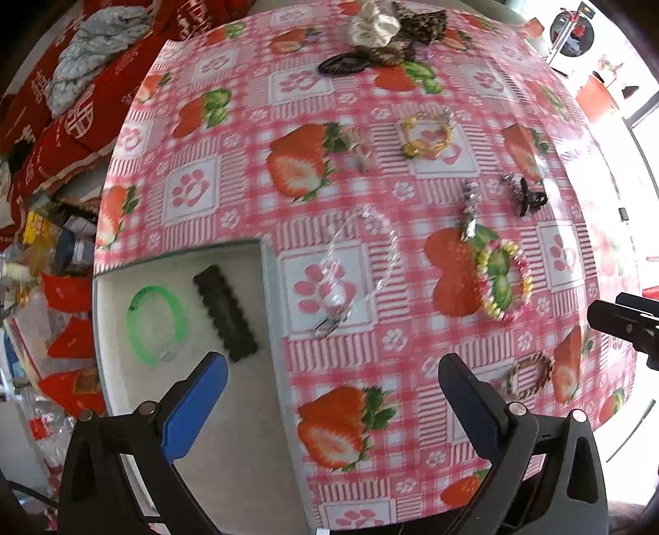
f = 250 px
**Question:** What is the true 3D distance from point (x=425, y=378) to point (x=299, y=103)?
A: 30 cm
B: 19 cm
C: 46 cm
D: 12 cm
**Answer:** A

**Question:** What is the true 3D distance from point (x=377, y=491) to point (x=387, y=447)?
A: 13 cm
B: 9 cm
C: 4 cm
D: 6 cm
**Answer:** D

**Question:** What is the true 3D distance from point (x=511, y=347) to point (x=335, y=241)?
A: 19 cm
B: 9 cm
C: 40 cm
D: 88 cm
**Answer:** A

